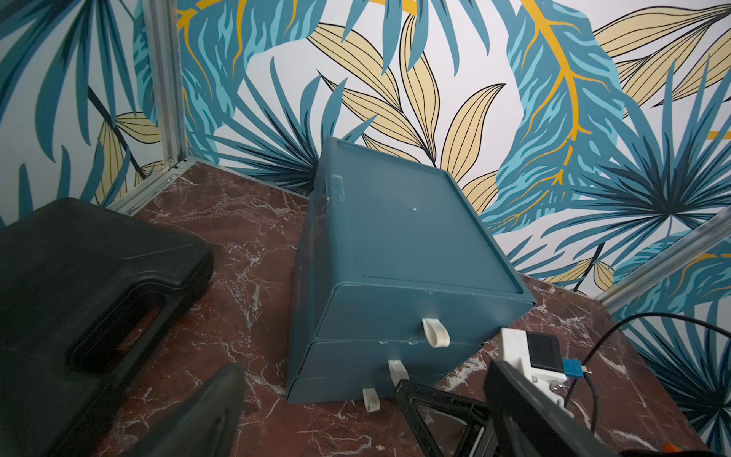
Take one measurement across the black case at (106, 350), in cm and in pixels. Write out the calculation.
Real size ≈ 22.6 cm
Edge pixels: (106, 210), (106, 429)
Size in pixels = 429 − 210 = 219 px
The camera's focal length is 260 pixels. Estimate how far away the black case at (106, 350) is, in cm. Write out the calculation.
Depth = focal length × real size / size in pixels = 260 × 22.6 / 219 = 26.8 cm
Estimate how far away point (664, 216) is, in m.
0.61
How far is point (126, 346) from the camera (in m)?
0.28
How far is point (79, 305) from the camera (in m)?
0.24
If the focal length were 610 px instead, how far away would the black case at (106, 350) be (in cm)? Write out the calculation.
Depth = focal length × real size / size in pixels = 610 × 22.6 / 219 = 62.9 cm
